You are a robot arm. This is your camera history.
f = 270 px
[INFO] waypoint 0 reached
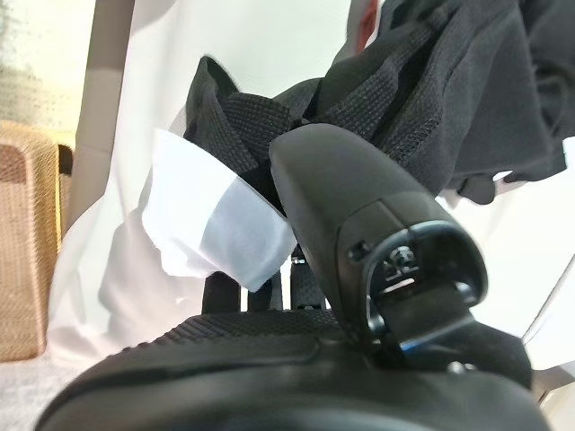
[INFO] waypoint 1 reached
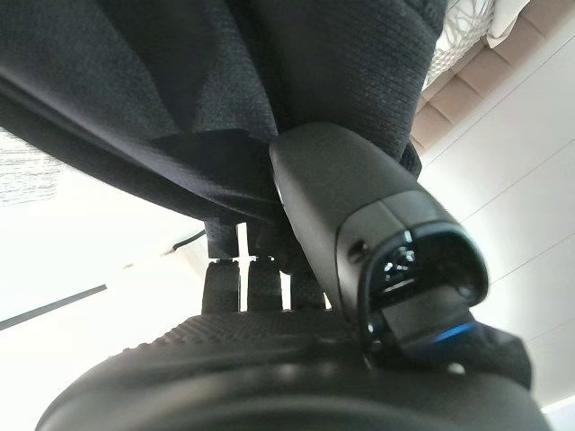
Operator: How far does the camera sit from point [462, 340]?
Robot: 0.047 meters
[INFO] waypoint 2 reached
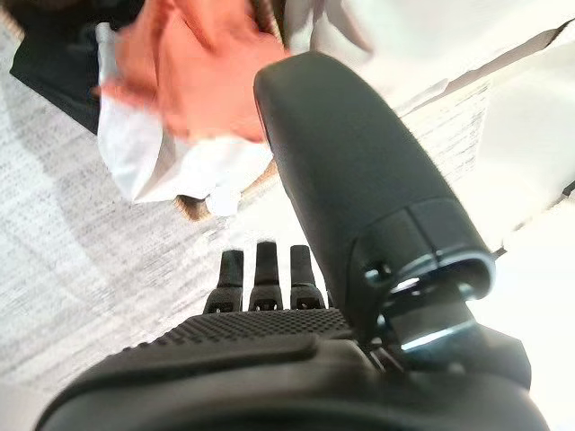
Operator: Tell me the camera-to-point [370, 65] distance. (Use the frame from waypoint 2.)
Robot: 0.376 meters
